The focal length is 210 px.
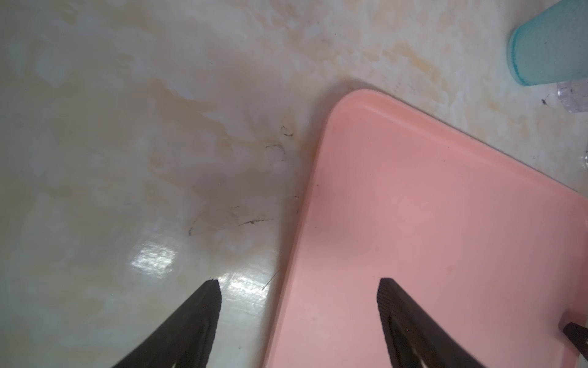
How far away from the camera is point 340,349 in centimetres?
15.6

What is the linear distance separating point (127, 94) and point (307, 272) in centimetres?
14.8

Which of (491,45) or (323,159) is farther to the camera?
(491,45)

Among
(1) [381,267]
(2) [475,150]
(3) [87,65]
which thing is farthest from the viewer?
(2) [475,150]

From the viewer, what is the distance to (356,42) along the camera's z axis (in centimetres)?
15.1

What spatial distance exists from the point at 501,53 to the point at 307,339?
0.30m

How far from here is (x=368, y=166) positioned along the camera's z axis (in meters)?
0.16

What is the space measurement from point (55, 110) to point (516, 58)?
354 mm

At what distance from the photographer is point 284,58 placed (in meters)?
0.14

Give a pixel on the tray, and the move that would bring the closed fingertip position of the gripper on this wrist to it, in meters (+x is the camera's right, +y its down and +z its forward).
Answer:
[429,207], offset (0.114, -0.025, 0.083)

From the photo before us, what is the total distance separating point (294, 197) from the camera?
0.14 m

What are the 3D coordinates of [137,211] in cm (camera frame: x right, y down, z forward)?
(-8.9, 1.9, 11.4)

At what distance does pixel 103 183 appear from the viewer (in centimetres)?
10.9

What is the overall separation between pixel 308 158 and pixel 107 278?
13.1 centimetres

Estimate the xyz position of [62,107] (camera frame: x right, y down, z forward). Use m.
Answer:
(-0.118, -0.031, 0.102)

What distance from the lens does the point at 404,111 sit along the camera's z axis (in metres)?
0.16

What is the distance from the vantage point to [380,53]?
6.22 inches

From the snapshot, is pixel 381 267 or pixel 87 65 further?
pixel 381 267
